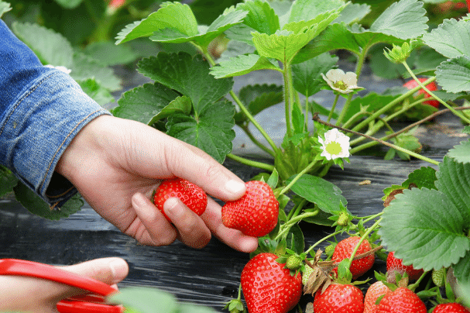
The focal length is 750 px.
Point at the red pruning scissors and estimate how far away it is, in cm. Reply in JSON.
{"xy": [70, 279], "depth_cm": 43.0}
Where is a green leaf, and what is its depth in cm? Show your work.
Location: (186, 77)
Endpoints: (143, 58), (232, 115)
Size in pixels = √((232 - 143)² + (115 - 58)²) = 106 px
True size ≈ 8.0 cm
Depth = focal length · true size / size in pixels = 750 · 8.0 / 106 = 56.6 cm
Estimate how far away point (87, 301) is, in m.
0.456
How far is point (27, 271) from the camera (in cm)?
42.7
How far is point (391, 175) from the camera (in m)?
0.614
